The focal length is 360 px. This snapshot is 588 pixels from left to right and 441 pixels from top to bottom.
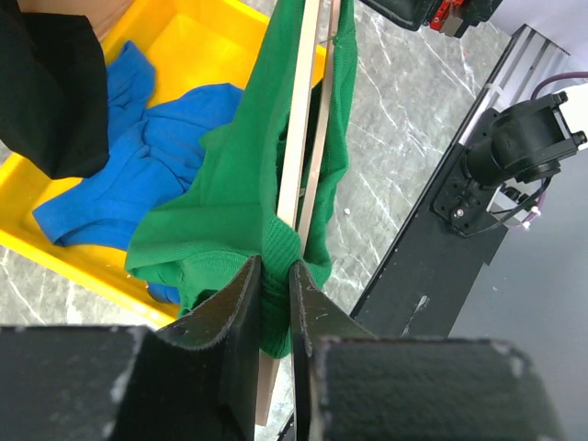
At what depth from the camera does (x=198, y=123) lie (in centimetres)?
43.5

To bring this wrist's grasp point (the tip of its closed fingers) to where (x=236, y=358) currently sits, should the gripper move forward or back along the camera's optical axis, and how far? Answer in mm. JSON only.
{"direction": "back", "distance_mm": 73}

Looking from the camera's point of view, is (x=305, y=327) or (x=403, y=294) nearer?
(x=305, y=327)

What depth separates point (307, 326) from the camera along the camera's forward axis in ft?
0.260

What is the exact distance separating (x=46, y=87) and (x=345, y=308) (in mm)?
375

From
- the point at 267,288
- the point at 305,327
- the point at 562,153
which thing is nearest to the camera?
the point at 305,327

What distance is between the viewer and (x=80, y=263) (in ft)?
1.229

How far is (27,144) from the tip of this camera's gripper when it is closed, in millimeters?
276

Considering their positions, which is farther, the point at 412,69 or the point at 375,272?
the point at 412,69

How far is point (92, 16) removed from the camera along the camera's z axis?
461 millimetres

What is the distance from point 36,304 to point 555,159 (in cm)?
57.8

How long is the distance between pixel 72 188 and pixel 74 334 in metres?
0.422

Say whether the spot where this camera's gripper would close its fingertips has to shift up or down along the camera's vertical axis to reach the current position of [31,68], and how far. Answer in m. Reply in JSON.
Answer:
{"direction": "up", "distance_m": 0.131}

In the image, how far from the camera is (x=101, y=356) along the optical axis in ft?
0.108

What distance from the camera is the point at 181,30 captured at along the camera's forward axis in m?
0.482

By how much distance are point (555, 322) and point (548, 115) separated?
290mm

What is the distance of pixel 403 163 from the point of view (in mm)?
504

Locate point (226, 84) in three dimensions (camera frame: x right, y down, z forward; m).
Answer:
(-0.085, -0.176, 0.457)

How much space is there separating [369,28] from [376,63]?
0.062 meters

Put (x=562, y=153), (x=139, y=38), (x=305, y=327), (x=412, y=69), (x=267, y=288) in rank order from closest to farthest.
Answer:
1. (x=305, y=327)
2. (x=267, y=288)
3. (x=562, y=153)
4. (x=139, y=38)
5. (x=412, y=69)

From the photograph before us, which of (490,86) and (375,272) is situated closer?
(375,272)

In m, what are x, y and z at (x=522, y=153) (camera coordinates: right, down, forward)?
(0.252, -0.076, 0.391)

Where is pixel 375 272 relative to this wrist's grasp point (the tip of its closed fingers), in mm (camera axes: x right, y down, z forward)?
(112, 46, 313)

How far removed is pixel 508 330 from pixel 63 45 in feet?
2.100

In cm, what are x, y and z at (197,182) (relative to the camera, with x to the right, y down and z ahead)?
(-9.9, -4.2, 37.5)

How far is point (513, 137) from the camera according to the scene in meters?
0.397

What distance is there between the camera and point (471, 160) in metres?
0.488
